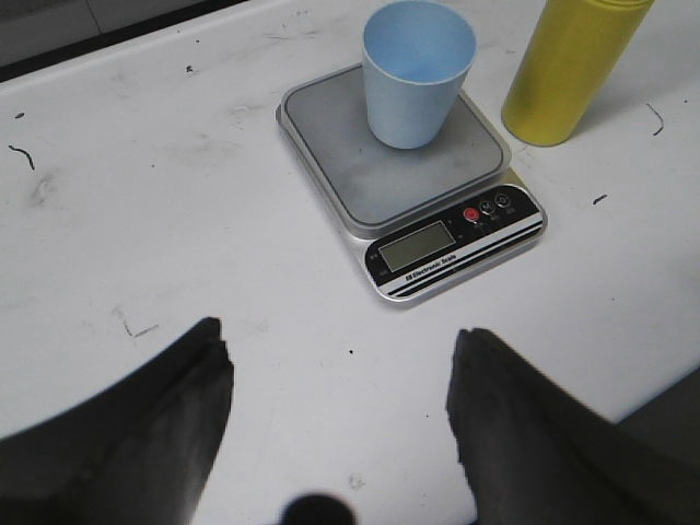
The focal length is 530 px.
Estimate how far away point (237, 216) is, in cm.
42.2
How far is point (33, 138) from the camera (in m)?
0.450
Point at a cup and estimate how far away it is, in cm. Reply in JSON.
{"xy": [419, 46], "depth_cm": 38.8}
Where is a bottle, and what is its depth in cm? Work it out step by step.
Position in the image: (580, 38)
Endpoints: (531, 36), (604, 81)
Size in the image = √((604 - 531)² + (81 - 36)²) = 86 px
True size ≈ 6.4 cm
Depth = focal length × true size / size in the image = 530 × 6.4 / 86 = 39.4 cm
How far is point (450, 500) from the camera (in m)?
0.333
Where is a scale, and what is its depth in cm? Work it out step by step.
Position in the image: (439, 212)
Endpoints: (331, 212), (489, 123)
Size in the image = √((489 - 331)² + (212 - 123)²) = 181 px
True size ≈ 14.7 cm
Depth = focal length × true size / size in the image = 530 × 14.7 / 181 = 43.0 cm
